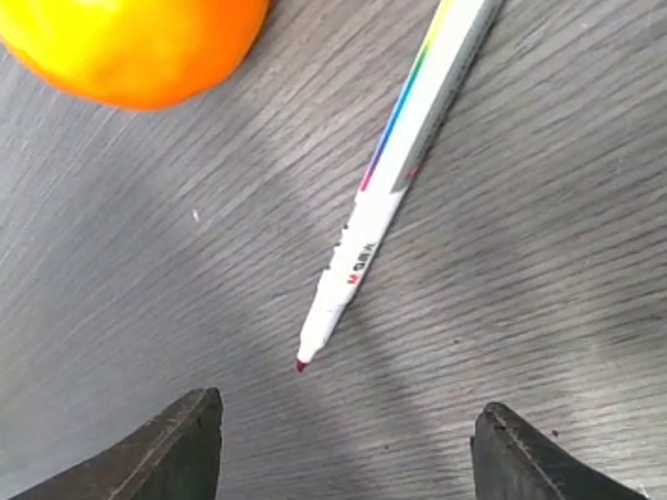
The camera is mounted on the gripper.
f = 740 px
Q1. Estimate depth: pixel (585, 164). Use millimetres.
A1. About 148 mm.

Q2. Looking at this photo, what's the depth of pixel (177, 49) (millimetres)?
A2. Depth: 173 mm.

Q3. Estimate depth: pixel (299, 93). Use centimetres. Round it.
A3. Depth: 20 cm.

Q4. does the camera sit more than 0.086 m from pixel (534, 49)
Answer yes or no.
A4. yes

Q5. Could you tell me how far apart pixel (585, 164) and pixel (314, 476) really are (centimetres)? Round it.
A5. Just about 15 cm.

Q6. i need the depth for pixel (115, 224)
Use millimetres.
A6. Estimated at 287 mm.

